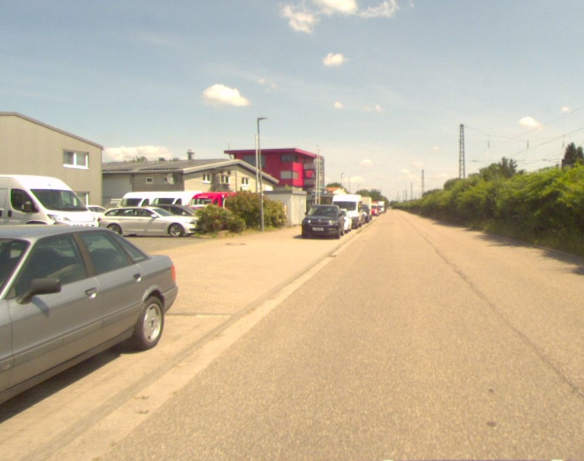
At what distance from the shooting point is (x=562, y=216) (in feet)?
50.0

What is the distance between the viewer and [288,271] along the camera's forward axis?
13.3 metres

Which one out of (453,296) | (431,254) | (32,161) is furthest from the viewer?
(32,161)

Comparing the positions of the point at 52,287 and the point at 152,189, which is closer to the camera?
the point at 52,287

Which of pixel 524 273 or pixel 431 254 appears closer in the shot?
pixel 524 273

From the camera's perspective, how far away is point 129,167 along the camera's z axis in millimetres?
52658

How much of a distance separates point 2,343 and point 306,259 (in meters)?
12.5

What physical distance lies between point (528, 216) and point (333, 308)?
13939mm

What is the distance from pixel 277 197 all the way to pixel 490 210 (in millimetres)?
15871

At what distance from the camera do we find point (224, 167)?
54.4 m

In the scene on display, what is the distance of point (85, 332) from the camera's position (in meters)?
4.82

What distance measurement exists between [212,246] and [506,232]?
1279 cm

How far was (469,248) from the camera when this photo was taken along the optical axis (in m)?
17.8

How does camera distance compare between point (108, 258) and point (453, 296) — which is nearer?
point (108, 258)

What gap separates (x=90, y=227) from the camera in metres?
18.5

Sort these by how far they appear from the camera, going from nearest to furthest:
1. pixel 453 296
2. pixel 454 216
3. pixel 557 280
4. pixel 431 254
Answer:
1. pixel 453 296
2. pixel 557 280
3. pixel 431 254
4. pixel 454 216

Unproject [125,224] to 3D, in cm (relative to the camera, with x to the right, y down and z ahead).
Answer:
(-731, -31, 2543)

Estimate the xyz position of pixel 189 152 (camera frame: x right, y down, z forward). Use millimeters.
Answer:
(-10560, -8809, 59447)

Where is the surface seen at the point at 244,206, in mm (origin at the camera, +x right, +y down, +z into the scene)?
(-2345, -1420, 29936)

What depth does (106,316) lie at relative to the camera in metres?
5.08

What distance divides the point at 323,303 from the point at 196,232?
17.3 meters

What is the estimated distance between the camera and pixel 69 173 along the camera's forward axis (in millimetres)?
40444

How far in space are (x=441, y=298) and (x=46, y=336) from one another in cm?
637
